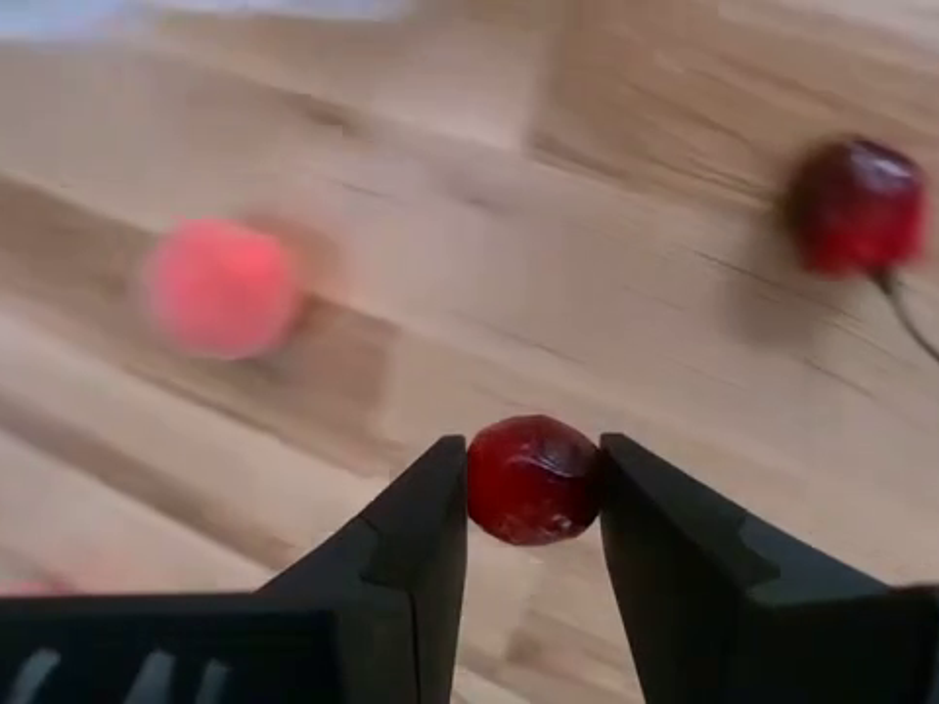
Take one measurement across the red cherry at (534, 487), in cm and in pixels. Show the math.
Real span: about 2.0 cm
Edges: (534, 415), (534, 544)
Span in pixels = 544 - 415 = 129 px
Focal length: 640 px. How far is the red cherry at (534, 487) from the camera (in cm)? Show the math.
Distance = focal length * real span / span in pixels = 640 * 2.0 / 129 = 9.9 cm
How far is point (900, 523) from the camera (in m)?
0.125
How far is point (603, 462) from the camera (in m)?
0.098
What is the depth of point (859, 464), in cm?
12.4
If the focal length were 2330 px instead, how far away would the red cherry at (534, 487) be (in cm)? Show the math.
Distance = focal length * real span / span in pixels = 2330 * 2.0 / 129 = 36.1 cm
